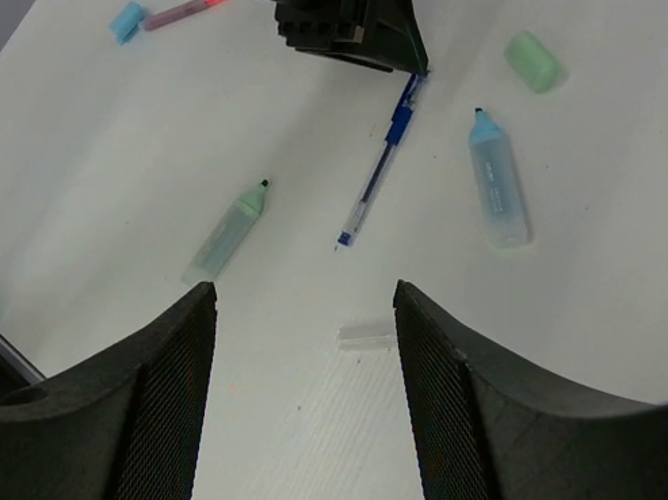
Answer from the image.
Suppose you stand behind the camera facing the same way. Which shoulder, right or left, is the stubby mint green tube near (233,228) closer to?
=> left
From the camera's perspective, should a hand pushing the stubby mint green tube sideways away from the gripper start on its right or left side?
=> right
